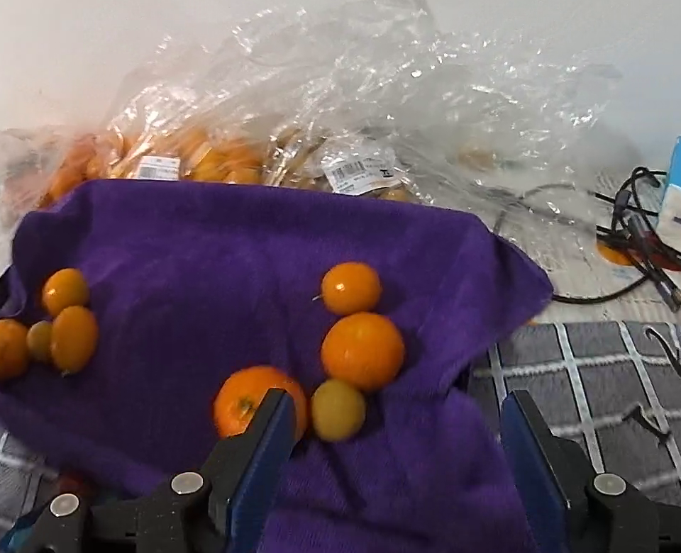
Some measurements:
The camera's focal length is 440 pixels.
Q: The point at 610,432 is how far from the camera, in cm? Answer in a sentence.
A: The distance from the camera to the point at 610,432 is 18.0 centimeters.
Q: I need the depth offset of the point at 31,376 relative to the point at 527,432, please. (in cm) Answer in a sentence.
A: Along the optical axis, the point at 31,376 is offset behind the point at 527,432 by 14.2 centimeters.
Q: Between the point at 474,528 and the point at 341,359, which is at greater depth? Answer in a sentence.
A: Between the point at 341,359 and the point at 474,528, the one that lies farther from the camera is the point at 341,359.
Q: is the point at 330,353 closer than 40 centimeters to the camera
A: yes
